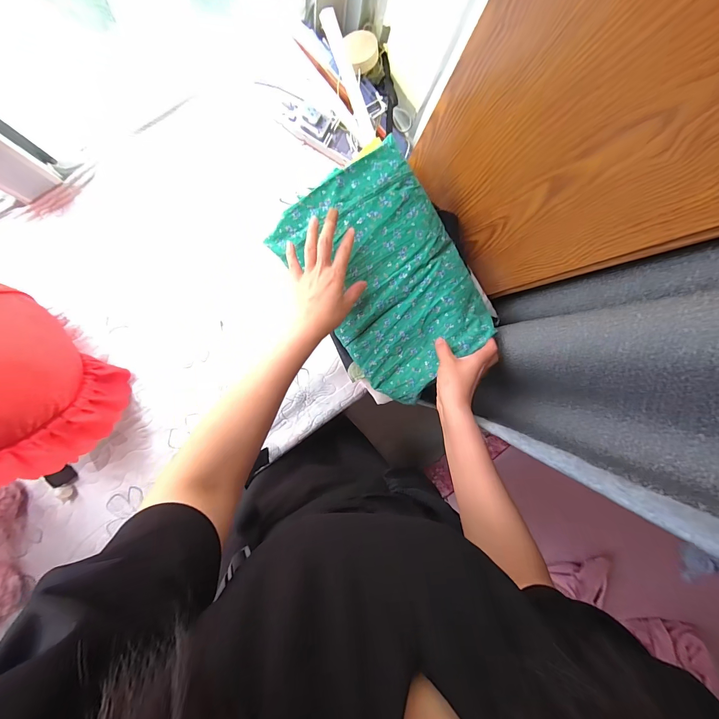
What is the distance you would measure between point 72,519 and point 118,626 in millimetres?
610

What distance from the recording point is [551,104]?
1.060 ft

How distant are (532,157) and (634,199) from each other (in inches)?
4.85

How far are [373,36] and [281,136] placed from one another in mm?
224

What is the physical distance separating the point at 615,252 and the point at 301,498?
0.455m

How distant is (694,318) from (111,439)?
0.803 metres

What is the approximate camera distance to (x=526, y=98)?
34.0 centimetres

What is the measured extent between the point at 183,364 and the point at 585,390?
0.639 metres

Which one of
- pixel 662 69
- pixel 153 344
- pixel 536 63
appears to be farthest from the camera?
pixel 153 344

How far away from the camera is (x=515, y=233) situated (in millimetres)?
465

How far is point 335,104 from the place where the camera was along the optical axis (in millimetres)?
597

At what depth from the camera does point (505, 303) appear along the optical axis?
613mm

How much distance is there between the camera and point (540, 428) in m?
0.498

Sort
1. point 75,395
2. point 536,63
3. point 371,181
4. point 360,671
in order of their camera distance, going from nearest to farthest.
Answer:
point 360,671
point 536,63
point 371,181
point 75,395

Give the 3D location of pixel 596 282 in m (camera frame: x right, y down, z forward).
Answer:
(0.309, -0.100, 0.423)

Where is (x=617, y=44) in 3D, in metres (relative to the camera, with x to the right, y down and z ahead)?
(0.203, -0.248, 0.256)

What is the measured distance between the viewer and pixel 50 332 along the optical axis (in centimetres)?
50.9

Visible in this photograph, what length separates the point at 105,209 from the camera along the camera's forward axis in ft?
1.905

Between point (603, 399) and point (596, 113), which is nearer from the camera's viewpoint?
point (596, 113)

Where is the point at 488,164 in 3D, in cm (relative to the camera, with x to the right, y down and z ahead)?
(17.4, -26.3, 43.8)

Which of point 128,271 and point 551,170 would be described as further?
point 128,271

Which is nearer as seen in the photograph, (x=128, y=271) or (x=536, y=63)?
(x=536, y=63)

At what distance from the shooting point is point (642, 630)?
1044mm
